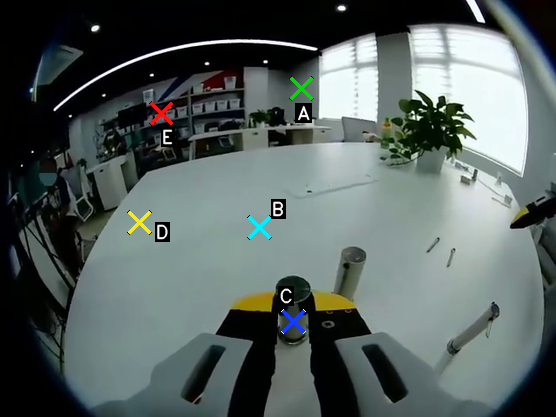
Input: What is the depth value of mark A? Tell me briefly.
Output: Mark A sits 415.6 cm from the camera.
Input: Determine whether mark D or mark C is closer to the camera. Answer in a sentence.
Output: Measured from the camera, the closer of mark D and mark C is mark C.
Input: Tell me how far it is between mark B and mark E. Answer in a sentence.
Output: The distance separating mark B and mark E is roughly 537.9 cm.
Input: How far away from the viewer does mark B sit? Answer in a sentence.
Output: The distance from the camera to mark B is 27.8 cm.
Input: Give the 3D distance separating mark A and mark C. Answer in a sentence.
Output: The segment joining mark A and mark C has a length of 530.7 cm.
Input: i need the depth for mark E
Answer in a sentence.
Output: Mark E has a depth from the camera of 349.2 cm.
